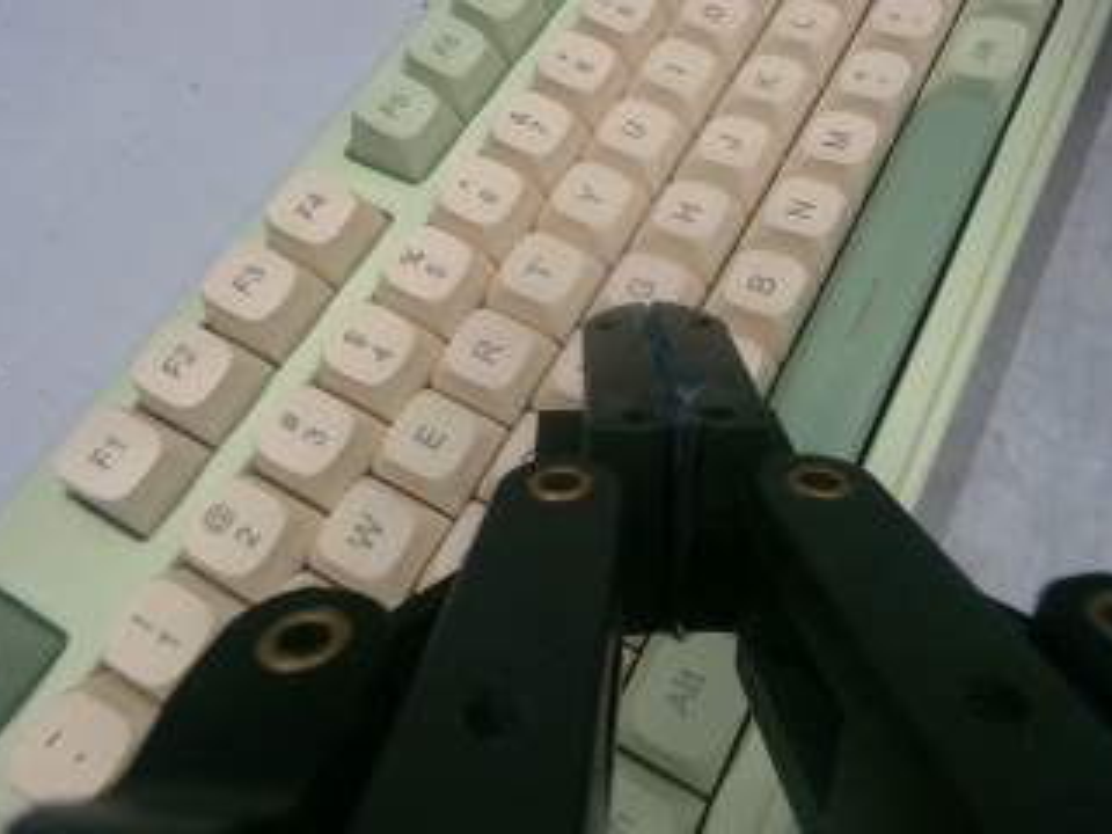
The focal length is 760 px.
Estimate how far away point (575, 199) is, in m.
0.146
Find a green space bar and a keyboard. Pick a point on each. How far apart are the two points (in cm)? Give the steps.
Green space bar: pixel (839, 373), depth ~ 12.8 cm
Keyboard: pixel (762, 161), depth ~ 14.9 cm
Difference in the image plane ~ 4.4 cm
Depth difference = 14.9 - 12.8 = 2.1 cm
Distance = sqrt(difference in the image plane**2 + depth difference**2) = sqrt(4.4**2 + 2.1**2) = 4.9 cm
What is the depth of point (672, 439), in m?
0.084
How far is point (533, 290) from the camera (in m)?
0.139
